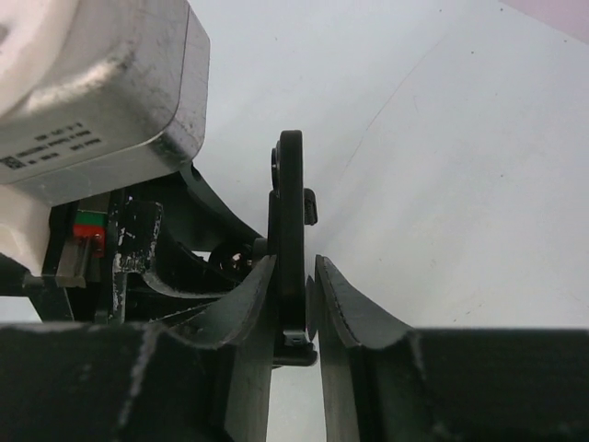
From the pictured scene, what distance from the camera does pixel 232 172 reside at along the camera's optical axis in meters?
0.407

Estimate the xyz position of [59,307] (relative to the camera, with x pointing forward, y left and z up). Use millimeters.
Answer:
(133, 90, -31)

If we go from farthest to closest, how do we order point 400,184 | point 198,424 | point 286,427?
point 400,184 > point 286,427 > point 198,424

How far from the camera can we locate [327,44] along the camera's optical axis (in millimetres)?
466

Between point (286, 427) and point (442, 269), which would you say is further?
point (442, 269)

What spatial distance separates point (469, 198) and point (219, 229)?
0.303m

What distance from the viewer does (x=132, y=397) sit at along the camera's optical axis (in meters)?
0.033

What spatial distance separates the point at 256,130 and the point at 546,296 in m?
0.352

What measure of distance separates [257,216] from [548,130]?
1.144ft

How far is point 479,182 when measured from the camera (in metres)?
0.392

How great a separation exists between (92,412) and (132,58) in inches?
2.57

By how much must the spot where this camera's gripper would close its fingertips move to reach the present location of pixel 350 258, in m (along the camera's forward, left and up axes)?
(0.219, -0.054, -0.019)

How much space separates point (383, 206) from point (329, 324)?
309mm

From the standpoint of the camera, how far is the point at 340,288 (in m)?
0.106

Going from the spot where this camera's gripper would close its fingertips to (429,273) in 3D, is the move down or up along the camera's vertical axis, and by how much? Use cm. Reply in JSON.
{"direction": "down", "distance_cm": 3.3}

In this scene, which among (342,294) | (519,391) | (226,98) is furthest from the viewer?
(226,98)

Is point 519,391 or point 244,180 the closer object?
point 519,391

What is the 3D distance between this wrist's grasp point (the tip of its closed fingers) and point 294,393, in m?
0.226

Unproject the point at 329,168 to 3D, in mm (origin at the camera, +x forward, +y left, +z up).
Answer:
(405, -35, 61)

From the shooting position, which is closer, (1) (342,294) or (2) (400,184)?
(1) (342,294)

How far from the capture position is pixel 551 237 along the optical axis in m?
0.369

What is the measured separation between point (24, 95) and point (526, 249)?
1.365 feet

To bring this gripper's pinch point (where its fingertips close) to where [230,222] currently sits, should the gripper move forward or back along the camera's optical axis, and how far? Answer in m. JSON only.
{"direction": "forward", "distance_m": 0.037}

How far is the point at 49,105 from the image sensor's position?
0.233 feet

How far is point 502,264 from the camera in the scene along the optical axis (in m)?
0.361

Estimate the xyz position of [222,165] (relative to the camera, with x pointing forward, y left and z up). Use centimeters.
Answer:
(41.0, 8.7, 6.6)

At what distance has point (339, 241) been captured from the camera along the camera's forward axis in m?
0.376
